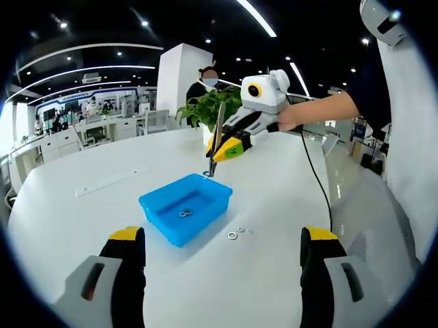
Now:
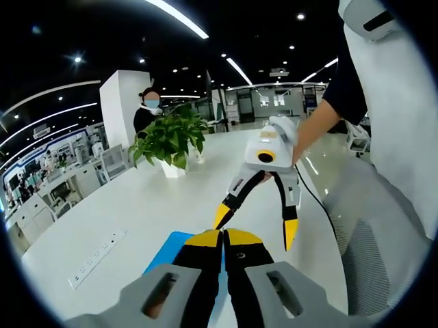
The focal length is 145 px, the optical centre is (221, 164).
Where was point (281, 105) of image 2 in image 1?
[331, 127]
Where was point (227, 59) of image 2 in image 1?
[290, 63]
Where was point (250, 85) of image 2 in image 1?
[307, 96]
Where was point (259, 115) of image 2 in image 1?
[307, 128]
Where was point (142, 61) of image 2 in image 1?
[208, 41]
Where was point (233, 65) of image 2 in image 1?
[295, 71]
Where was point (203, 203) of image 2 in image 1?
[227, 169]
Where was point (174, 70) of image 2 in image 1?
[238, 59]
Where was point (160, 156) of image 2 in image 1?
[205, 122]
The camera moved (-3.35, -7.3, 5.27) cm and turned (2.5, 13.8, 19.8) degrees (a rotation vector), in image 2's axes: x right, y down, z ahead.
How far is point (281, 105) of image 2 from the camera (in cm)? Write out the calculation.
In image 1: (331, 127)
Lens distortion: too large to triangulate
Estimated depth ≈ 518.3 cm
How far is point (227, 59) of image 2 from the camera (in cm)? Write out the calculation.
In image 1: (290, 63)
Lens distortion: too large to triangulate
Estimated depth ≈ 338.1 cm
